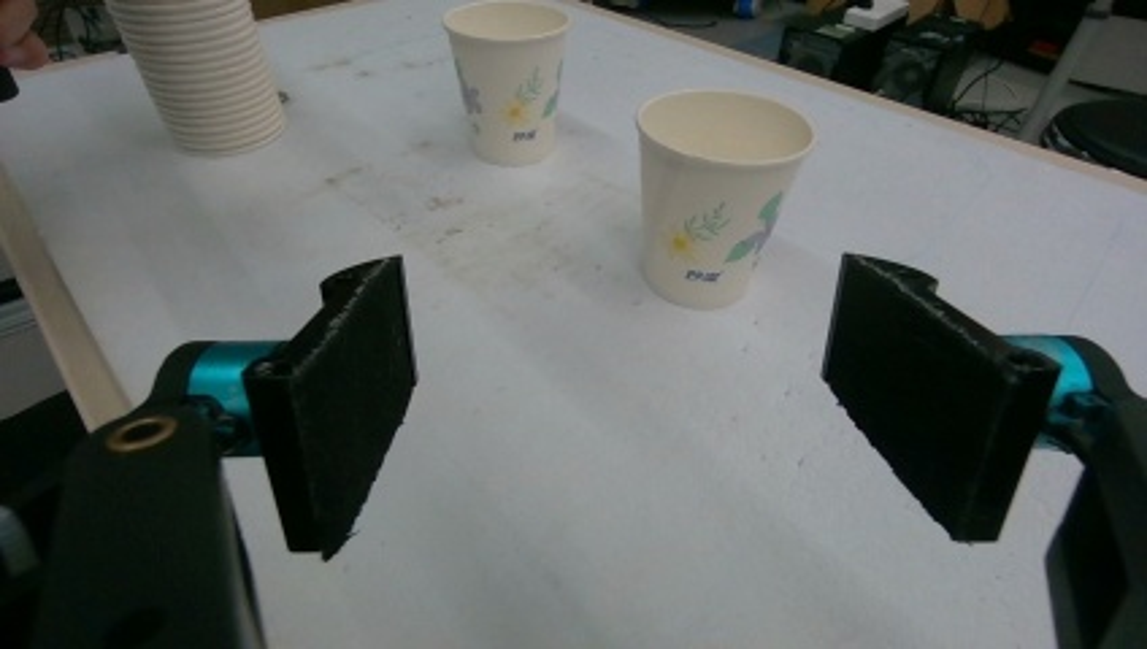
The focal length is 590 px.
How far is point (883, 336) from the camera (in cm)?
9.3
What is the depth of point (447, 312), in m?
0.27
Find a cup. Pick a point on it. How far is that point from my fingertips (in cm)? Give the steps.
Where the fingertips would meet: pixel (619, 358), depth ≈ 11.2 cm
Cup: pixel (523, 66), depth ≈ 33.0 cm
Forward = object depth - fingertip depth = 33.0 - 11.2 = 21.8 cm
Right of the fingertips ≈ -3.7 cm
Down from the fingertips ≈ -15.1 cm
Total distance = √(forward² + right² + down²) = √(21.8² + (-3.7)² + (-15.1)²) = 26.8 cm
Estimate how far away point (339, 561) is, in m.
0.19
